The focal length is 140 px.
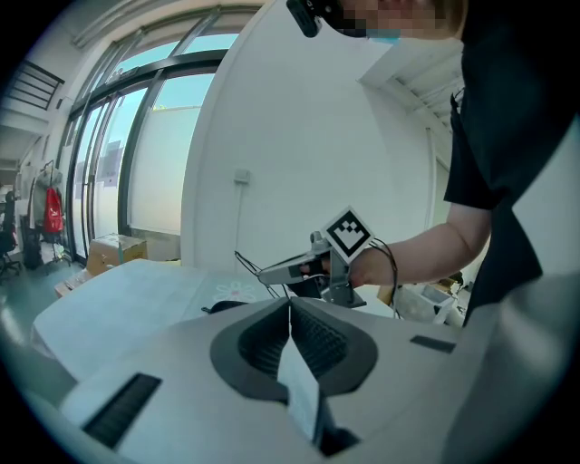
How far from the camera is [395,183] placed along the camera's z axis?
3.229ft

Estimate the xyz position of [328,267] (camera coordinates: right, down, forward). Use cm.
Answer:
(6.1, 5.7, 20.7)

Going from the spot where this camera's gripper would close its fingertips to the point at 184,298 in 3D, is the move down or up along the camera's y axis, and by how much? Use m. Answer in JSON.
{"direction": "down", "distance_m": 0.168}

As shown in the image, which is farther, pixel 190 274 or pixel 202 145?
pixel 202 145

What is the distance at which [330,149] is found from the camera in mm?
847

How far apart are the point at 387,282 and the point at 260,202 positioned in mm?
777

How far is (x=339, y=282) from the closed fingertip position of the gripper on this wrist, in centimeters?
10.0

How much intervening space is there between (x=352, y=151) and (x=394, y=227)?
75.6cm

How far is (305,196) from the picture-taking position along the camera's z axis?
87.5 centimetres

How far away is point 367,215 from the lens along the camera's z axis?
38.46 inches

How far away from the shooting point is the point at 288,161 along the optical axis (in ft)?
2.690

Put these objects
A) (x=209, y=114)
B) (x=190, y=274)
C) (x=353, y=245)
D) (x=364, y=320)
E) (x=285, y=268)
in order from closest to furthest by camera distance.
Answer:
1. (x=364, y=320)
2. (x=353, y=245)
3. (x=285, y=268)
4. (x=190, y=274)
5. (x=209, y=114)

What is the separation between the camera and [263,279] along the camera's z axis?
222 millimetres

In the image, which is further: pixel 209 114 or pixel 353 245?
pixel 209 114

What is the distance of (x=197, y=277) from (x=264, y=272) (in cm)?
46.7

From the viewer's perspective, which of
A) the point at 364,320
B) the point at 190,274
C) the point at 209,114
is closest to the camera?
the point at 364,320

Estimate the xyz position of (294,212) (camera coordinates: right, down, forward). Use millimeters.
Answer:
(34, -126, 881)

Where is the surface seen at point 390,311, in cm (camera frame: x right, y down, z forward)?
(40.5, 32.1, 43.3)

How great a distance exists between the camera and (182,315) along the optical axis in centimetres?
29.1

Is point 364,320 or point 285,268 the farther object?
point 285,268

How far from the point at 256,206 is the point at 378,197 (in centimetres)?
94.0

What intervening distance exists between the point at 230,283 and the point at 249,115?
3.283ft

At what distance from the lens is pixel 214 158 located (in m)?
0.738

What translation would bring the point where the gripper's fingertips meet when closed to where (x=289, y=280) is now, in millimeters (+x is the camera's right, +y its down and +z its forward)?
(-8, 23, 97)

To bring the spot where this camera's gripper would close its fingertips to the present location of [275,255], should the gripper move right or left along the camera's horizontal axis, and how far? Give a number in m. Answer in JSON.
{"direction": "left", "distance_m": 0.106}

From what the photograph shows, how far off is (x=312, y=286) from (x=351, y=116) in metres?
1.245

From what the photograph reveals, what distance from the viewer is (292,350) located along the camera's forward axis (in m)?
0.271
